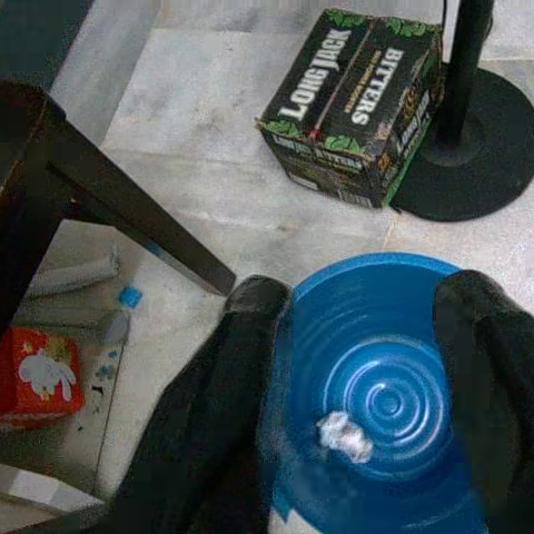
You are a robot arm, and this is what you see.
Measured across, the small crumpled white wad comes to 1.7 inches.
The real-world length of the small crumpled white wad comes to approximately 3.1 inches.
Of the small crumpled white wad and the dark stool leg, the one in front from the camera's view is the dark stool leg.
